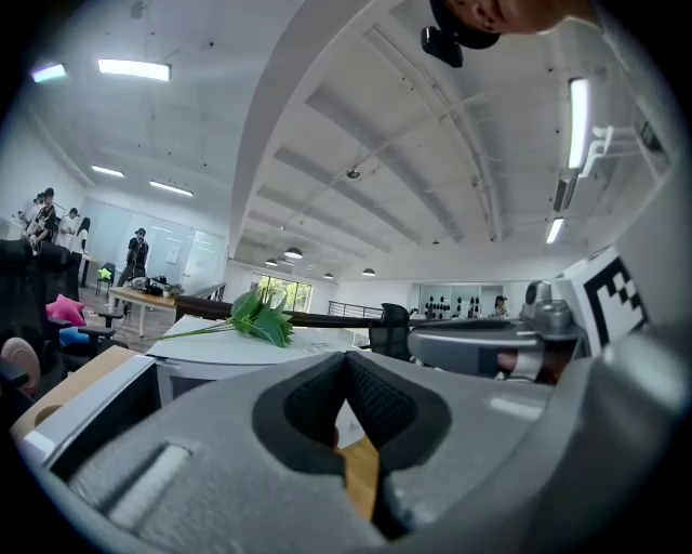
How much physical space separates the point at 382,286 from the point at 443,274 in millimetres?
2141

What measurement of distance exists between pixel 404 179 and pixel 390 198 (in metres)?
0.853

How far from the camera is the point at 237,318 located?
30.4 cm

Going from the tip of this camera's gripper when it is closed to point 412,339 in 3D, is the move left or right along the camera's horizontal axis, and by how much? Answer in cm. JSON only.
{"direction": "right", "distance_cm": 4.9}

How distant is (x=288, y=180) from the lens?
3.341 m

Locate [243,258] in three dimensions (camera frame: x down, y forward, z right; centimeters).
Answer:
(-49.7, 524.1, -357.4)

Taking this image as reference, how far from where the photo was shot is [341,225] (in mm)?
4989

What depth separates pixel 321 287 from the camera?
19.814 feet

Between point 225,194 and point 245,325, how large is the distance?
5.100 m

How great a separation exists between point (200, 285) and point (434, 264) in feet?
23.091

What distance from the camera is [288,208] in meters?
4.134

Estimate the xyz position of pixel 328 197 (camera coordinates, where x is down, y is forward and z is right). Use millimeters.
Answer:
(-1861, 3854, -419)

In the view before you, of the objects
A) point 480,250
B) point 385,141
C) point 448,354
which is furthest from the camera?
point 480,250

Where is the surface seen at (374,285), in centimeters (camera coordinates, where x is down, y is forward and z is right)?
(47.6, 590.0, 108.3)

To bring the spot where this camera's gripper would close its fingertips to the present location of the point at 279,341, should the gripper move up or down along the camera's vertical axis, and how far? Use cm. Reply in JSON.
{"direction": "down", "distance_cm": 8.9}

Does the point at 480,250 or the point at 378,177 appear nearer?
the point at 378,177

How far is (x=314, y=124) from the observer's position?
204.2 centimetres

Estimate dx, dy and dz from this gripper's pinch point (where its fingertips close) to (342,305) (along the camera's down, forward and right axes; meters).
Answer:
(1.187, 5.841, -0.111)

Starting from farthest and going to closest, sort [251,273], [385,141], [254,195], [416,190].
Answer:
1. [251,273]
2. [254,195]
3. [416,190]
4. [385,141]

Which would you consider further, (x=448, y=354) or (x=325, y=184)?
(x=325, y=184)

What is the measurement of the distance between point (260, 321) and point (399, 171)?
328.0 centimetres

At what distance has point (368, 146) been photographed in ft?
7.224

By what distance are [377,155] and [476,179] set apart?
5.757 ft

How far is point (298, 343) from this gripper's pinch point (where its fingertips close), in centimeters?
29.6

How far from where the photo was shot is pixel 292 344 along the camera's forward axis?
34.2 centimetres

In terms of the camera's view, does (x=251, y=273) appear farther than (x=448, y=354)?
Yes

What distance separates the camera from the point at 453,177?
2.513 meters
